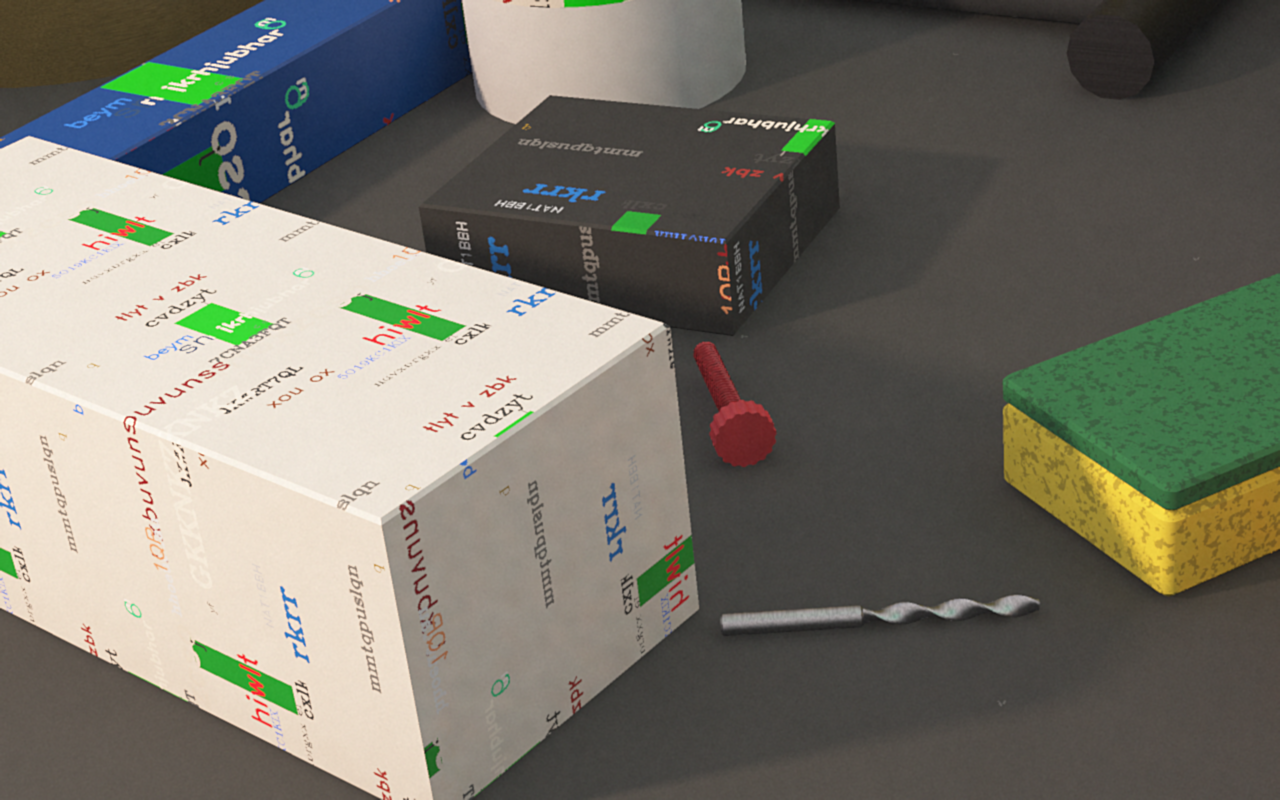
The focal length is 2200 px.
proximity winner the point at (100,658) vs the box near (642,206)	The point at (100,658).
larger camera distance the bolt near (737,418) or the point at (226,125)	The point at (226,125).
the point at (682,498) camera depth	43.8 centimeters.
more distant: the point at (1130,177) or the point at (453,487)	The point at (1130,177).
distance from camera to the point at (930,458)	49.6 centimeters.
the point at (293,471) depth (from camera)	38.6 centimeters.
Euclidean the box near (642,206)–the bolt near (737,418)	8.9 centimeters.
